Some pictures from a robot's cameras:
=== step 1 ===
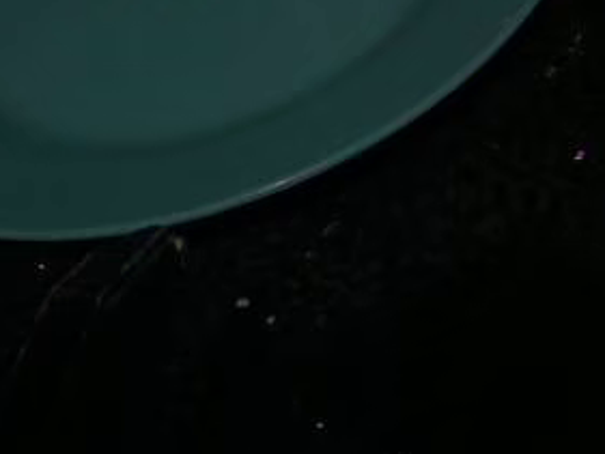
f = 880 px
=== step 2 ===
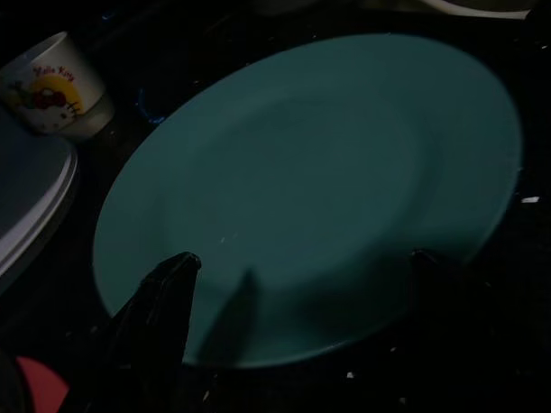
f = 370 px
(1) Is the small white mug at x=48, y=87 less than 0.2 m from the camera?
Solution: No
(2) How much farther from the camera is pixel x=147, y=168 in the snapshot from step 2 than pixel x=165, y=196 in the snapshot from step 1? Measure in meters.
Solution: 0.058 m
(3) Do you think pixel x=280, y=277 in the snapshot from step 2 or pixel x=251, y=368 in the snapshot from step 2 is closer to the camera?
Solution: Pixel x=251, y=368 in the snapshot from step 2
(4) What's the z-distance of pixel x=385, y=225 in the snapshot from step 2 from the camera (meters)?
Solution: ~0.147 m
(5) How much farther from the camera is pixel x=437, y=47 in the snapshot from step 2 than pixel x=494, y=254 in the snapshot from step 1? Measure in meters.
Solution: 0.028 m
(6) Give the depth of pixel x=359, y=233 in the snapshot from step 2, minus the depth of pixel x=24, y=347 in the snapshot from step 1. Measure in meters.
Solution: 0.065 m
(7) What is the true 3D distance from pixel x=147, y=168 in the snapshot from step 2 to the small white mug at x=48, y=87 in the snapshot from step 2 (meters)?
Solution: ~0.175 m
